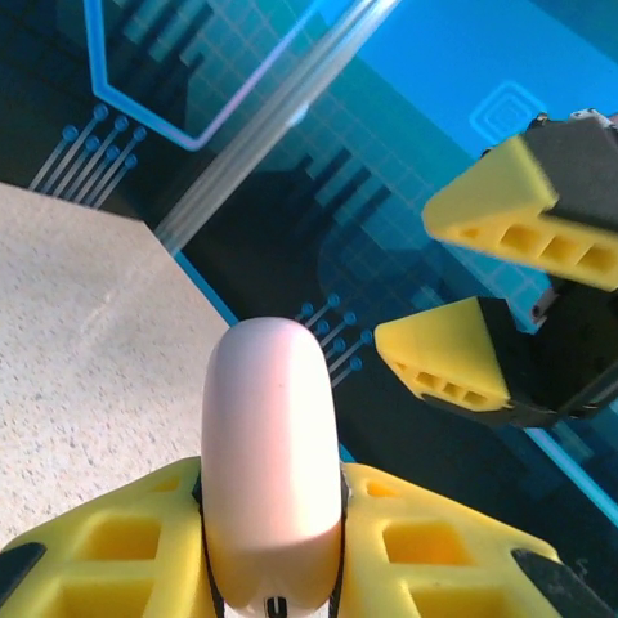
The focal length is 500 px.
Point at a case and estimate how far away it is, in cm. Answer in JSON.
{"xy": [269, 451], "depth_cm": 6.6}
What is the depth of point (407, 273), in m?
0.72
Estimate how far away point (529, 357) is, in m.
0.23
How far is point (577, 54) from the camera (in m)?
0.64
